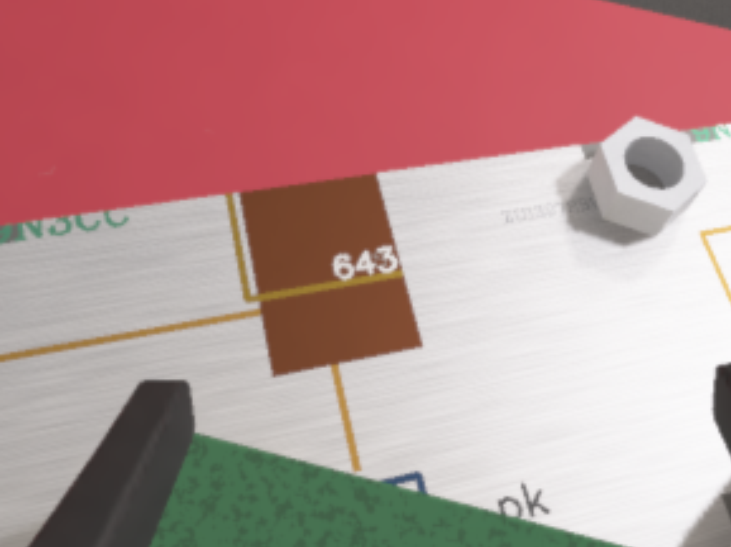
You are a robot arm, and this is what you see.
the nut near (651,155) distance from lens - 10 inches.
distance between point (706,302) and point (426,79) - 4 inches.
distance from camera to point (540,125) - 10 inches.
point (13,535) distance from lens - 8 inches.
point (426,79) depth estimate - 10 inches.
distance camera to point (163,262) - 9 inches.
